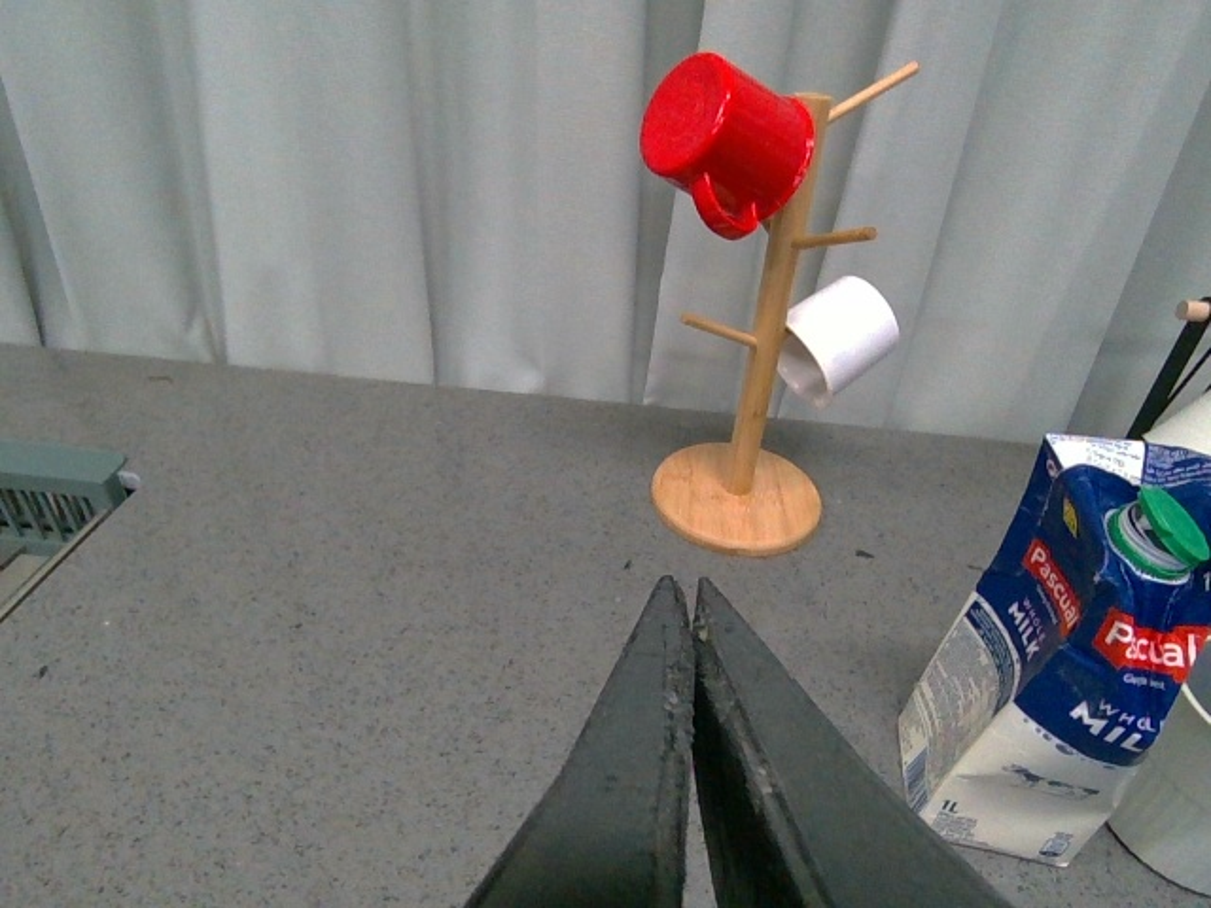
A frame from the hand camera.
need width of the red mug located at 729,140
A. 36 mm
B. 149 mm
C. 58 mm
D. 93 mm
D. 93 mm
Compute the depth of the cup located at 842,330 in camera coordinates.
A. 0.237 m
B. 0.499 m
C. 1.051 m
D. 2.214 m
B. 0.499 m
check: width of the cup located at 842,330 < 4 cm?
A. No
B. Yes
A. No
